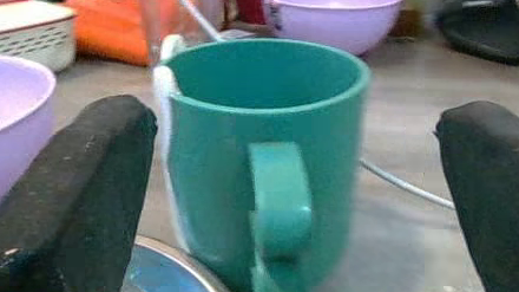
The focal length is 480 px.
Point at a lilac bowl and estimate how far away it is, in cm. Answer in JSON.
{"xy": [348, 15], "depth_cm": 42.8}
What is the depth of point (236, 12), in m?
0.59
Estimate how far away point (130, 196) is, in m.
0.09
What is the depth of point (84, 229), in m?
0.06
